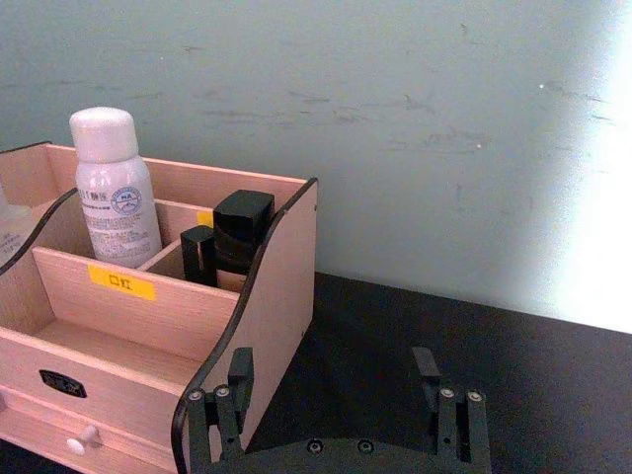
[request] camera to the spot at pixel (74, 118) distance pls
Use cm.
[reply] Estimated at 22.9 centimetres.
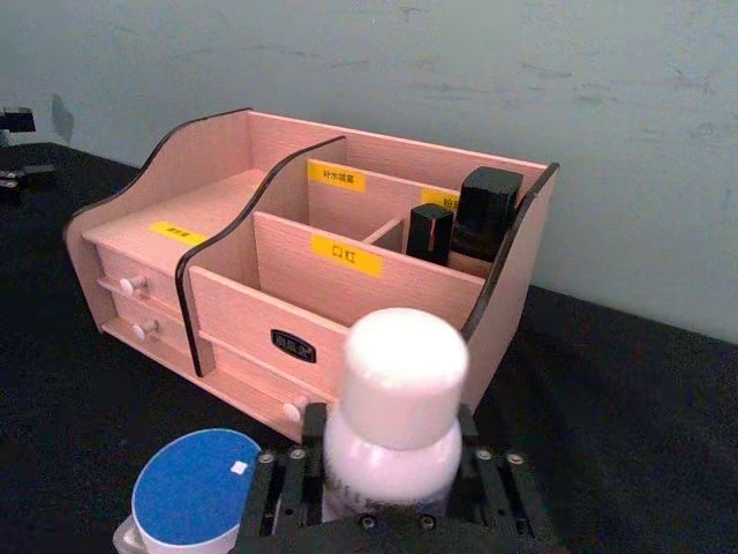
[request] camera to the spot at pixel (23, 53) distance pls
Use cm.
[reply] Estimated at 70.5 centimetres.
